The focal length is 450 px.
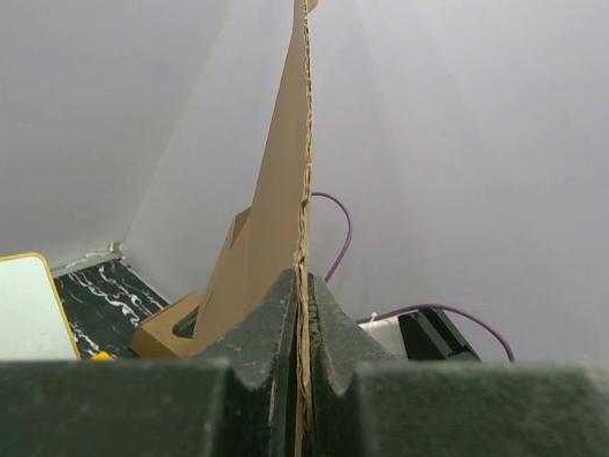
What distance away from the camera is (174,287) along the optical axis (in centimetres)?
105.1

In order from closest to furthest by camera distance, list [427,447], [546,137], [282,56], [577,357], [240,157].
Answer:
[427,447] → [546,137] → [577,357] → [282,56] → [240,157]

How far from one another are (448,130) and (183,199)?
0.588m

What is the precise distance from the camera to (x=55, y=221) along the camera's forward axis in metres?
0.874

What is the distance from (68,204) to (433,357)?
0.723 meters

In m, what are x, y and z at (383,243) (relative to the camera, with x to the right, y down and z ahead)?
(0.149, 0.028, 0.847)

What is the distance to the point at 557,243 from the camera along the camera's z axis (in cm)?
73.3

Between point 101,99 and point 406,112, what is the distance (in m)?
0.534

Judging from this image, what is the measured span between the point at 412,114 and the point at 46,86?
1.932 ft

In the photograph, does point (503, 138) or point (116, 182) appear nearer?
point (503, 138)

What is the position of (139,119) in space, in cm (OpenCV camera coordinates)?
(-32.6, -21.7, 89.2)

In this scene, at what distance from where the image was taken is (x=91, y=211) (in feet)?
3.096

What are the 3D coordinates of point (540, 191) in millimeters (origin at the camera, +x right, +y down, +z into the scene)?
(384, -60, 726)

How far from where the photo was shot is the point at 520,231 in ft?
2.461

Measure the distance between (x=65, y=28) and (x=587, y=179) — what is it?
823mm

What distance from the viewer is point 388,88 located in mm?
784

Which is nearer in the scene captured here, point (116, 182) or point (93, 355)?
point (93, 355)

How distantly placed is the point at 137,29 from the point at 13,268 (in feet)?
1.429

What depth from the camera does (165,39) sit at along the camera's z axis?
32.23 inches

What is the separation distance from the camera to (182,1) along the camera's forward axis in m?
0.795

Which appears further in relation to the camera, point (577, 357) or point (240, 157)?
point (240, 157)

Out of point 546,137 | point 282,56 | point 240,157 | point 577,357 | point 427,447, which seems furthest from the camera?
point 240,157

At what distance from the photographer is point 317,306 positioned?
10.8cm
